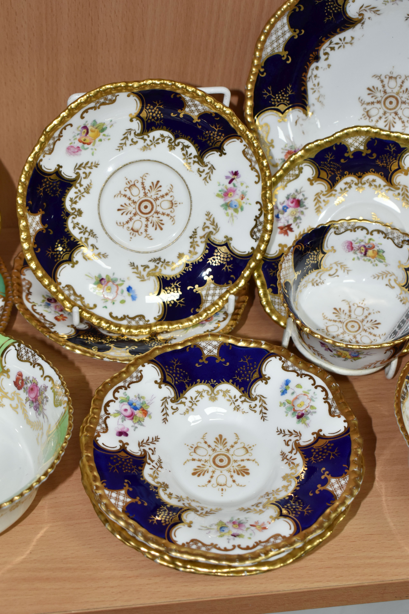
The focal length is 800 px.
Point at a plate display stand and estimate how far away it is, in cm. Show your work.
Position in the image: (325, 364)
Edges: (282, 338), (390, 379)
Size in pixels = √((390 − 282)² + (379 − 338)²) = 116 px
Physical size ≈ 6.1 cm
Depth = focal length × physical size ÷ size in pixels = 800 × 6.1 ÷ 116 = 42.1 cm
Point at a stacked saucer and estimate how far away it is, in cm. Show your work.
Position in the image: (220, 454)
Edges: (83, 449), (360, 461)
Size in pixels = √((360 − 83)² + (461 − 449)²) = 277 px
Physical size ≈ 13.3 cm
Depth = focal length × physical size ÷ size in pixels = 800 × 13.3 ÷ 277 = 38.4 cm
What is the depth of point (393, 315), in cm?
44.2
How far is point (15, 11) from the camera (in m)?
0.408
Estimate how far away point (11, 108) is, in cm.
44.3
